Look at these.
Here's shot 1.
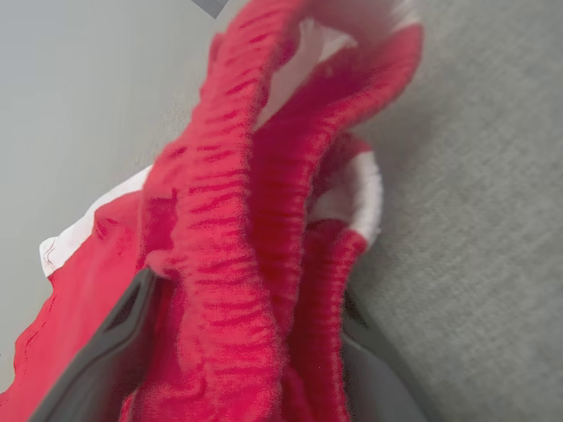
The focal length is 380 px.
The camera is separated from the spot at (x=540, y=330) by 7.8 cm.
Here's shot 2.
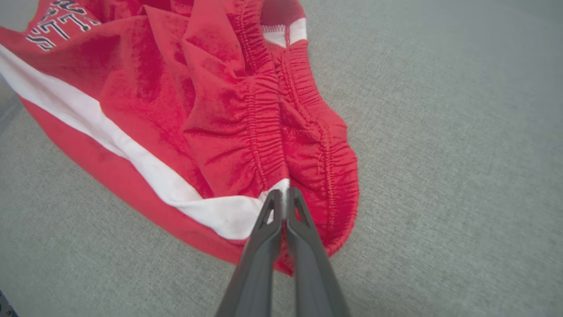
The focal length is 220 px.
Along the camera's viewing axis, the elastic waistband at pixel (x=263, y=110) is 11.4 cm out.
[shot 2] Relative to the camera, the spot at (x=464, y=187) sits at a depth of 11.9 cm.
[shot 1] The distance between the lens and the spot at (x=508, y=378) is 7.8 cm.
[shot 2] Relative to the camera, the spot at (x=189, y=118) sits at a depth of 10.8 cm.
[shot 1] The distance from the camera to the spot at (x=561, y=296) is 7.7 cm.
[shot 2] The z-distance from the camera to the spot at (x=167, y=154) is 11.6 cm.
